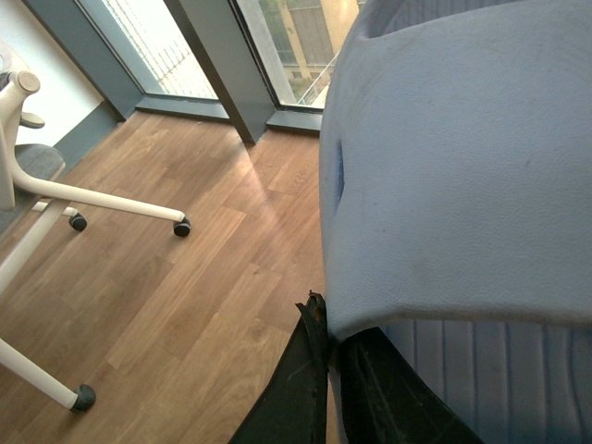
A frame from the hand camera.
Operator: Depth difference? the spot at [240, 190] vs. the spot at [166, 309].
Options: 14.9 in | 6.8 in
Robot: 6.8 in
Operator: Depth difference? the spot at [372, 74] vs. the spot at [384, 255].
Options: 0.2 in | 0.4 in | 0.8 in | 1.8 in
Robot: 0.8 in
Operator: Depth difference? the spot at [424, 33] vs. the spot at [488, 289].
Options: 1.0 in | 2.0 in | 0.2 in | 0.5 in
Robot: 1.0 in
